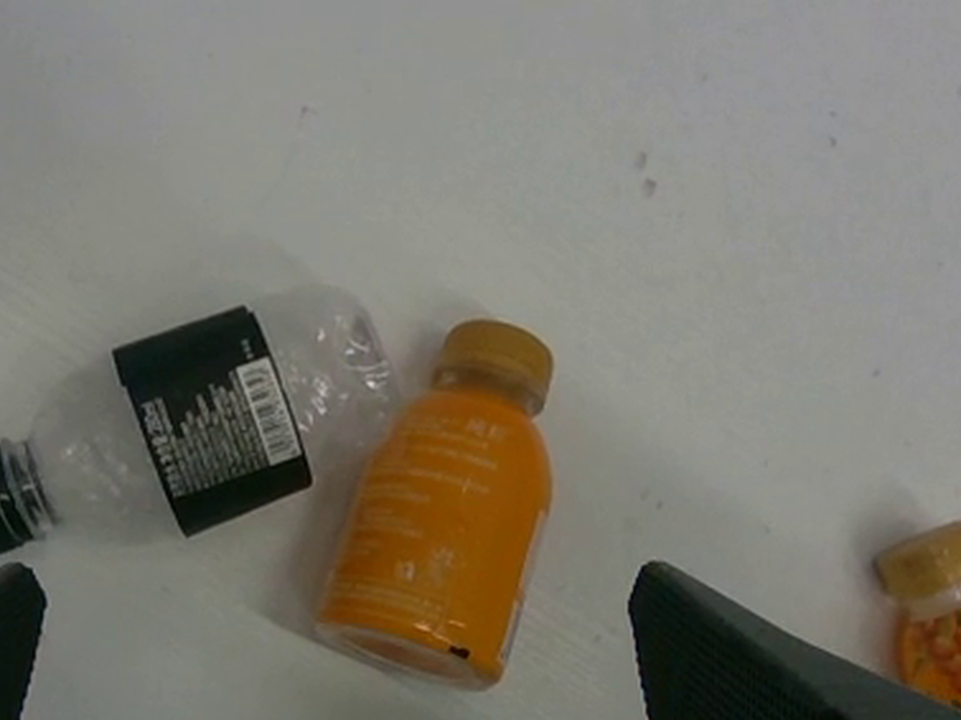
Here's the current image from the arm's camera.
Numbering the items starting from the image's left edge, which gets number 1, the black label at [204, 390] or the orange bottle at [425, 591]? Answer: The black label
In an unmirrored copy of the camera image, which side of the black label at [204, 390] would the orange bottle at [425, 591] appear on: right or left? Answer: Right
